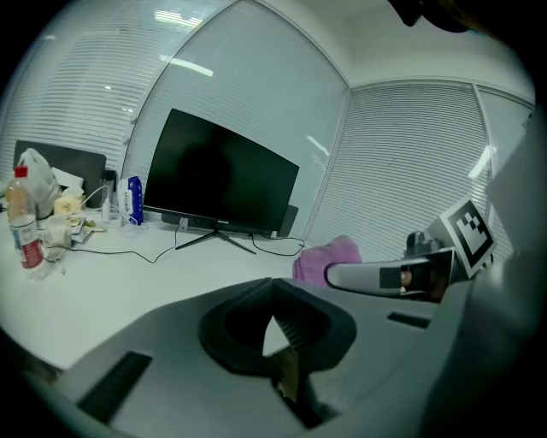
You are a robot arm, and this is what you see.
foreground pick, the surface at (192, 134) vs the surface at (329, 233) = the surface at (192, 134)
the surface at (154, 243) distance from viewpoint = 36 centimeters
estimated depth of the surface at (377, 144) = 75 centimeters
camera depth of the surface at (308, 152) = 88 centimeters
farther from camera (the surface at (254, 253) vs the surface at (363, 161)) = the surface at (363, 161)
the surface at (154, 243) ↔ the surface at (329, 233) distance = 109 centimeters
